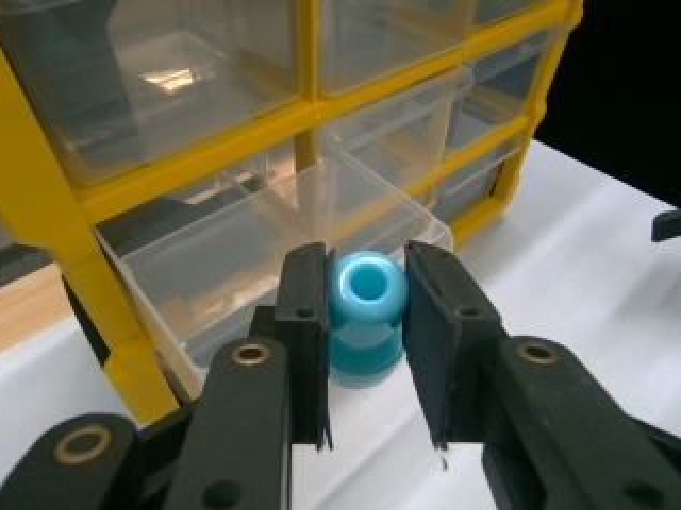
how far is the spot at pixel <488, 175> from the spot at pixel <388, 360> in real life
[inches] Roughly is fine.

Approximately 15 inches.

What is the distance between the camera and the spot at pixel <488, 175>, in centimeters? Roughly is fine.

Around 45 centimeters.

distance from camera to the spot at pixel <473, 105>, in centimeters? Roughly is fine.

Roughly 35 centimeters from the viewpoint.

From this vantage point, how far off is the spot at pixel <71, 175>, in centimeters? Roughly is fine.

It's 17 centimeters away.

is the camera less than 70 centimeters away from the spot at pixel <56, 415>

Yes

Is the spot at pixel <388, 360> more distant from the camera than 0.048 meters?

Yes

